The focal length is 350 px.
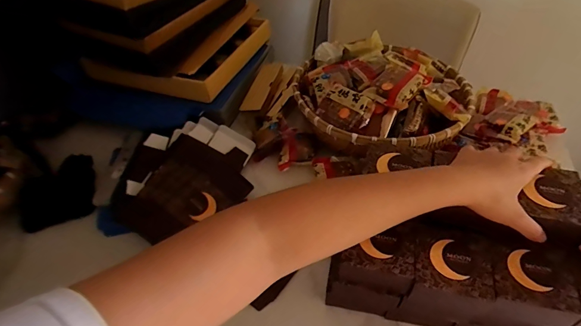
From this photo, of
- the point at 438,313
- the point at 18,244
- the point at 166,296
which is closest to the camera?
the point at 166,296

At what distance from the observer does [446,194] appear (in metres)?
0.370

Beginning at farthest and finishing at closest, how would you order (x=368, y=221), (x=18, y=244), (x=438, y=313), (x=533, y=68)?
(x=533, y=68)
(x=18, y=244)
(x=438, y=313)
(x=368, y=221)

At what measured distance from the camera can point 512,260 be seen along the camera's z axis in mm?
410

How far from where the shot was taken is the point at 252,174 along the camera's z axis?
71.2 centimetres

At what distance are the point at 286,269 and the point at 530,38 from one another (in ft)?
4.467

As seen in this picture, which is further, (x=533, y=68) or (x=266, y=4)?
(x=533, y=68)

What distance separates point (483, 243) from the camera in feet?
1.392

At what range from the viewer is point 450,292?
396 mm

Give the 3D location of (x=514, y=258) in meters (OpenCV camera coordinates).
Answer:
(0.262, 0.112, 0.411)

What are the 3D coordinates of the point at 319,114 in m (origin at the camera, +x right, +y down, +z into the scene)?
(0.056, -0.092, 0.663)

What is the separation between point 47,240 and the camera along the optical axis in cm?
68.4

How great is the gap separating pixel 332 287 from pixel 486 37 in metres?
1.208

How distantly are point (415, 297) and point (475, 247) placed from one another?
0.310 feet

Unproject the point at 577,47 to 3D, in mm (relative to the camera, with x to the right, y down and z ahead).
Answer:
(990, -398, 1211)

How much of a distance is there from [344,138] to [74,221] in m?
0.549

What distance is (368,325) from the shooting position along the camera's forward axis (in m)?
0.505

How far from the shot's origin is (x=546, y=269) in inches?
15.72

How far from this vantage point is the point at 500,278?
0.399m

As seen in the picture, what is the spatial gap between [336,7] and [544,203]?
0.884m

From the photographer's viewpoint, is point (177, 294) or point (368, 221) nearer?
point (177, 294)

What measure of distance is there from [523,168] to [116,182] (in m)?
0.666

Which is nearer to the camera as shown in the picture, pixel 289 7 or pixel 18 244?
pixel 18 244
